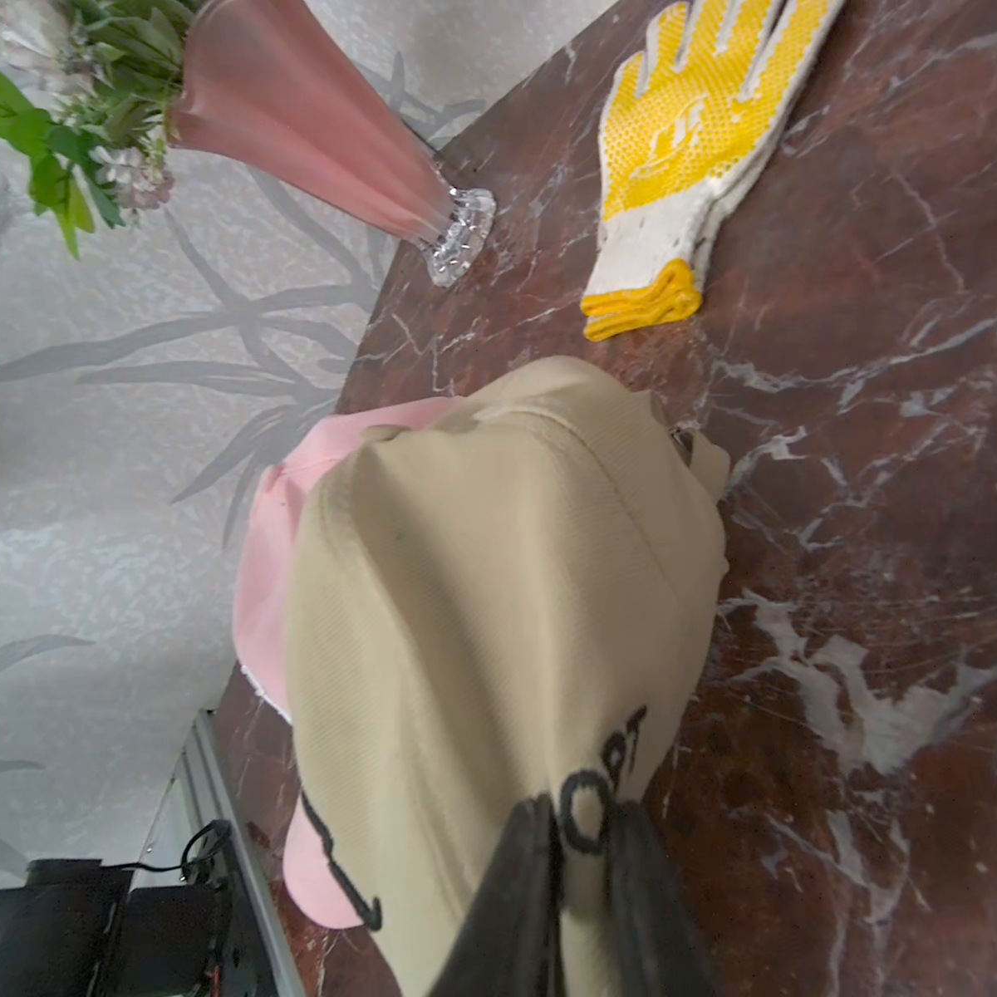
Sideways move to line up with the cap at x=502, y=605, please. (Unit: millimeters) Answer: Left: 14 millimeters.
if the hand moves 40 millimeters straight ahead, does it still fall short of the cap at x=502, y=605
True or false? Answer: False.
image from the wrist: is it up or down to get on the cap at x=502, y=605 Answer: Up.
